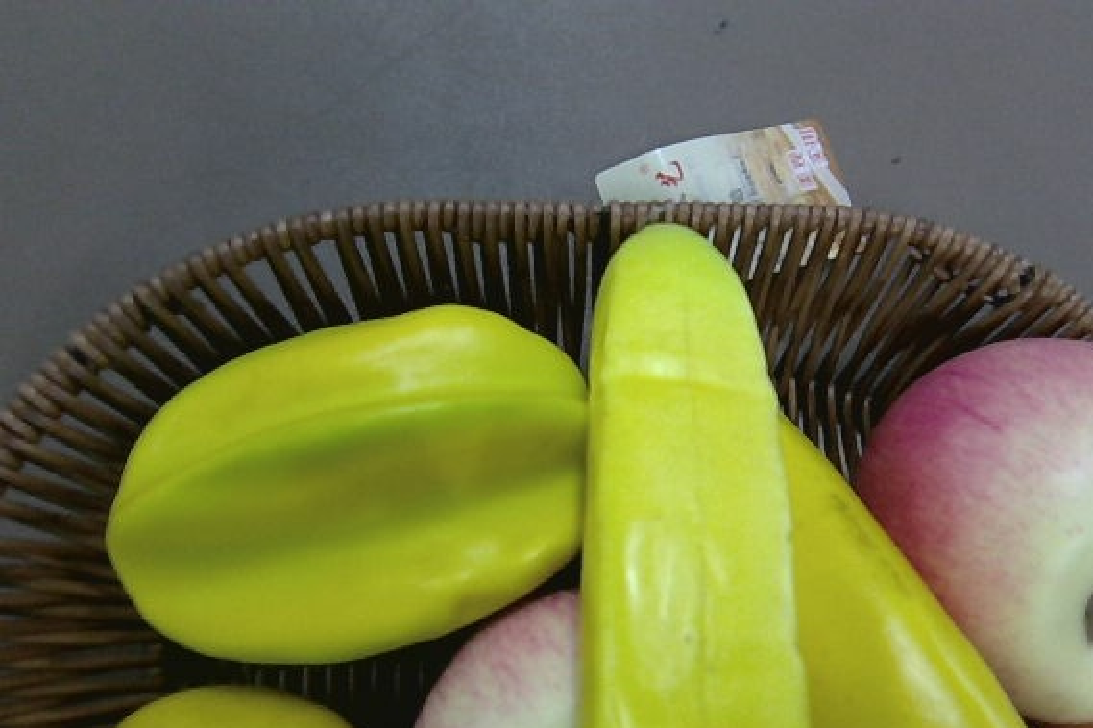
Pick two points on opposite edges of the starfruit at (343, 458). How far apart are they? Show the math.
Real span ≈ 6.8 cm
Edge pixels: (317, 330), (384, 650)
Apparent span = sqrt((384 - 317)^2 + (650 - 330)^2) = 327 px
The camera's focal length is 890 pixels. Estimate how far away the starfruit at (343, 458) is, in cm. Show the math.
Distance from the camera = focal length * real span / apparent span = 890 * 6.8 / 327 = 18.5 cm
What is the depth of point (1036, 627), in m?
0.174
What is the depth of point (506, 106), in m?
0.250
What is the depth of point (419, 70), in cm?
24.8
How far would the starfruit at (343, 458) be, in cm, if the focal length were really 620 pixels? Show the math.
Distance from the camera = focal length * real span / apparent span = 620 * 6.8 / 327 = 12.9 cm
